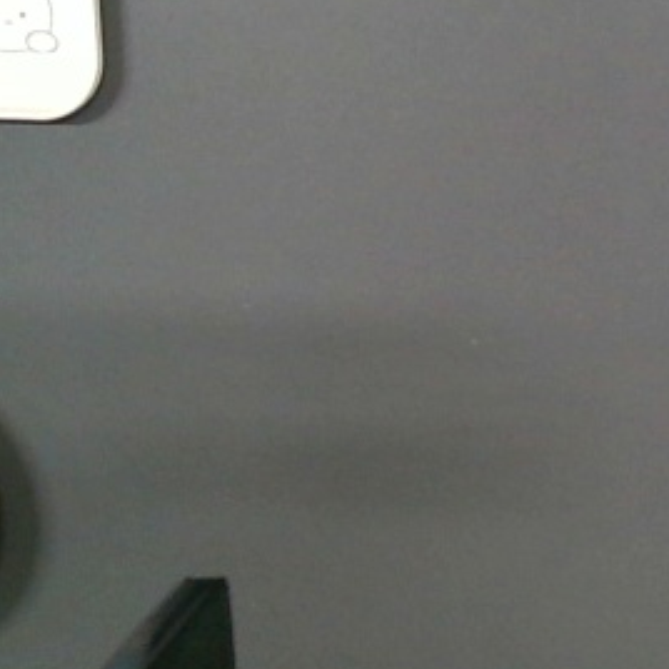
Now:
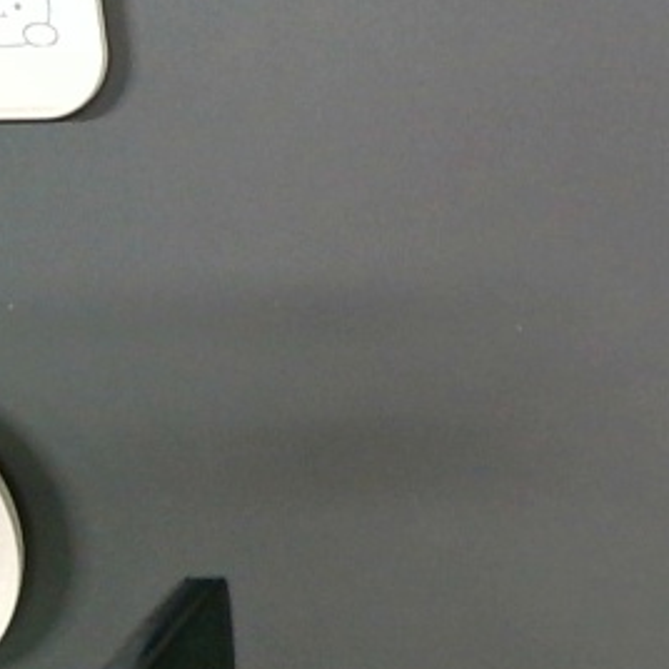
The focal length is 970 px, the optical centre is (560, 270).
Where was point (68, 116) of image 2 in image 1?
[61, 119]
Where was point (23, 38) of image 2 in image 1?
[25, 44]
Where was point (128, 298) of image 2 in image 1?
[107, 293]
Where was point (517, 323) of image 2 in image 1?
[473, 337]
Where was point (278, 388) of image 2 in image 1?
[243, 387]
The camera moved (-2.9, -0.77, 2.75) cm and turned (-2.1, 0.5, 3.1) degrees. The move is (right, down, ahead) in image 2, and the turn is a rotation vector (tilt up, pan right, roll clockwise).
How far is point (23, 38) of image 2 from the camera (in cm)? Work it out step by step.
Match in image 1: (25, 44)
Lens distortion: small
Corrected for the turn = (25, 44) rotated by (2.1, -0.5, -3.1) degrees = (-3, 35)
Shift in x = -3 − 23 = -26 px
Pixels from centre = -3 − 560 = -563 px
Depth = (focal length × move right − pixels from centre × move ahead) / shift = (970 × (-2.9) − (-563) × 2.75) / (-26) = (-2813 − (-1548.25)) / (-26) = -1264.75 / (-26) = 48.6 cm
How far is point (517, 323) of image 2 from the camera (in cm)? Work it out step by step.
Match in image 1: (473, 337)
Lens distortion: small
Corrected for the turn = (473, 337) rotated by (2.1, -0.5, -3.1) degrees = (467, 306)
Shift in x = 467 − 517 = -50 px
Pixels from centre = 467 − 560 = -93 px
Depth = (focal length × move right − pixels from centre × move ahead) / shift = (970 × (-2.9) − (-93) × 2.75) / (-50) = (-2813 − (-255.75)) / (-50) = -2557.25 / (-50) = 51.1 cm
